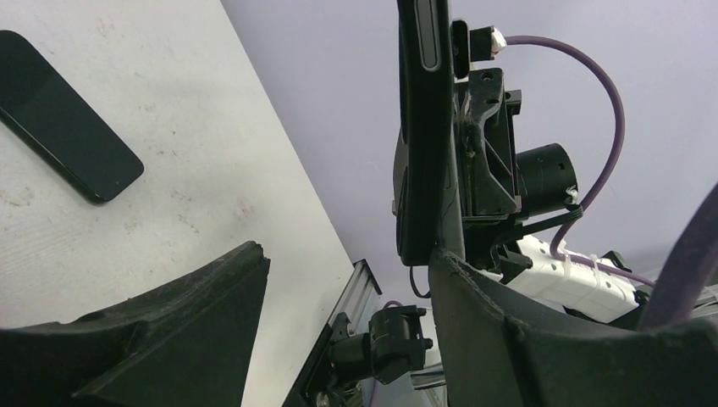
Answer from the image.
How far left or right of the fingertips is the black phone near (46, 114)? I need it in centimetres.
24.8 centimetres left
How far must you still advance to be level with the black phone near (46, 114)? I need it in centimetres.
16.0 centimetres
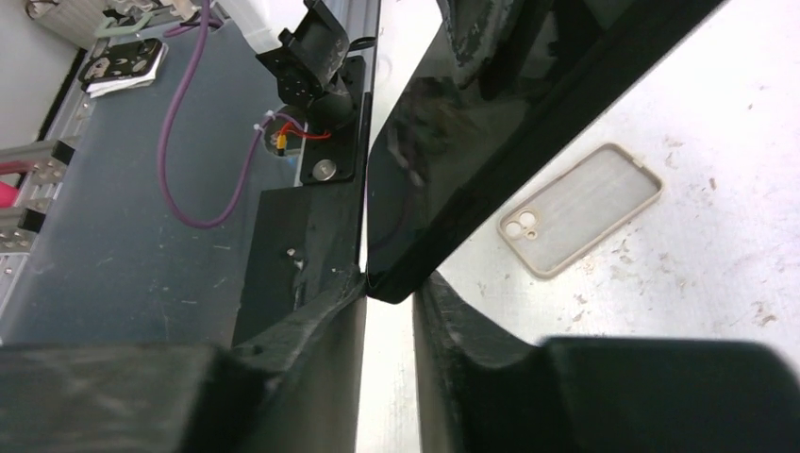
How far left or right of the fingertips is the black phone near (490, 112)? I need it in centimetres.
2.4 centimetres right
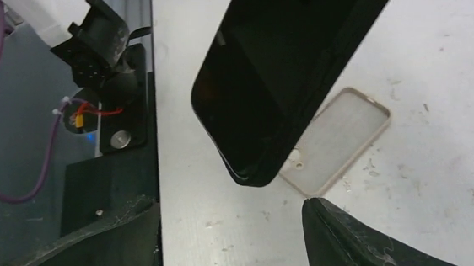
How far left or right of the fingertips is the black phone near (306, 4)? I need it in centimetres.
2.9 centimetres right
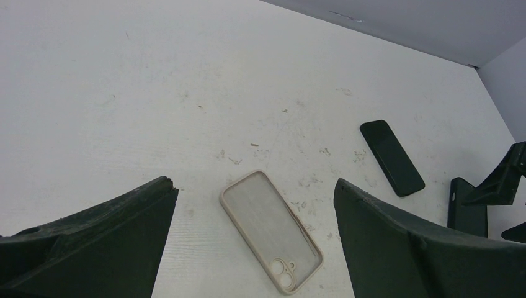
How far left or right of the fingertips is the beige phone case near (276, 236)? I need it in centimetres.
2.4 centimetres right
